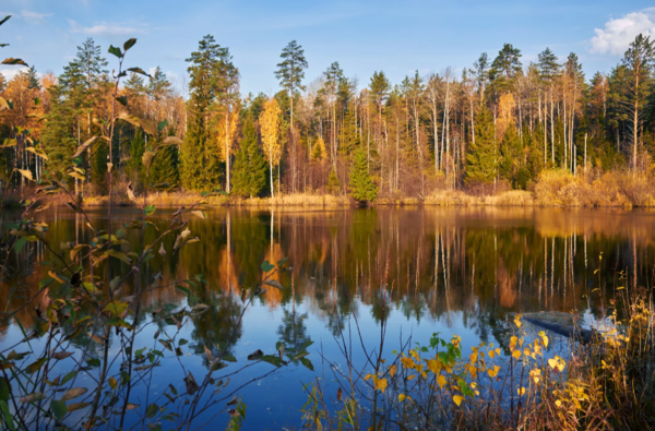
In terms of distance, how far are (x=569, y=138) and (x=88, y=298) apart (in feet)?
181

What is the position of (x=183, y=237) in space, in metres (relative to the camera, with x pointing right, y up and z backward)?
(-0.53, -0.08, -1.79)

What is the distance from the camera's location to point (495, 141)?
1748 inches

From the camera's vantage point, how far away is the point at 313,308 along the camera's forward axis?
297 inches

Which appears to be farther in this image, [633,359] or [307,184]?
[307,184]

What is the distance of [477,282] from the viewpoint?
973 centimetres

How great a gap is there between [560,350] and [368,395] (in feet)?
8.20

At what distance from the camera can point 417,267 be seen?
36.4ft

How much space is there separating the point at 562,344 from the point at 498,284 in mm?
3927

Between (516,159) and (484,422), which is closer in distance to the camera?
(484,422)

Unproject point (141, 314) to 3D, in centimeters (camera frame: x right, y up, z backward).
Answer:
(-264, -141, -686)

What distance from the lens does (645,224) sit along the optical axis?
20906 millimetres

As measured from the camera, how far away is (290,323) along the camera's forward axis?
22.2 feet

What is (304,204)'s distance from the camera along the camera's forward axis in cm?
3969

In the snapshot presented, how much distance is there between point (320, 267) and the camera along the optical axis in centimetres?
1111

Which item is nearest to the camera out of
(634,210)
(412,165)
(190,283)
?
(190,283)

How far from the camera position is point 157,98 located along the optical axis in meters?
54.7

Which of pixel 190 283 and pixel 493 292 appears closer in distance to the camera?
pixel 190 283

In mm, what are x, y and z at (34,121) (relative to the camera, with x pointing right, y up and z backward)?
(-1215, 389, -2006)

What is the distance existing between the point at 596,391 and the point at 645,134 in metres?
49.5

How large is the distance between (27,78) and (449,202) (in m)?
45.8

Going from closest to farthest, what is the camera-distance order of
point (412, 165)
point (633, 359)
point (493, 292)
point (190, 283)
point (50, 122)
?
point (190, 283)
point (633, 359)
point (493, 292)
point (50, 122)
point (412, 165)

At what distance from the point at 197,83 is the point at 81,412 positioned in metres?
41.6
